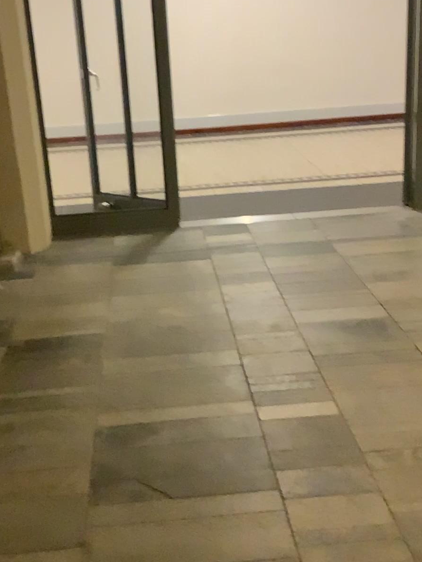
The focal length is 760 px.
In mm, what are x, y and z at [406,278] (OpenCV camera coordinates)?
(1017, -15, 3988)

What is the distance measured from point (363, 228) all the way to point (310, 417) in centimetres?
225

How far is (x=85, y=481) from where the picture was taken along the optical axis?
8.15ft

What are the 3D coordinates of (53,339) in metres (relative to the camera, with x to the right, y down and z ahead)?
(-0.73, 0.27, 3.53)

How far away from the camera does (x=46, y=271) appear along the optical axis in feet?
14.5

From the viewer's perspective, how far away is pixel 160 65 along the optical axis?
482 cm

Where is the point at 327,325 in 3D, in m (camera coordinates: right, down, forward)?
(0.54, 0.20, 3.52)

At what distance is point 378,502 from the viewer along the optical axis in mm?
2324

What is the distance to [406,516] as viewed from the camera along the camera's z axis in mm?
2260

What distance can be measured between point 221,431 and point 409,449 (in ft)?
2.11

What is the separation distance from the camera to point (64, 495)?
242 cm

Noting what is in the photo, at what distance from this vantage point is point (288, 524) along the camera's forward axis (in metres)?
2.25

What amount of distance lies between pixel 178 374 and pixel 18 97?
2371 millimetres

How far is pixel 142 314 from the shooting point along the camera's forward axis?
376cm

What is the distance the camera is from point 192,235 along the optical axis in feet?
15.9

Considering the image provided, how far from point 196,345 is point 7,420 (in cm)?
91
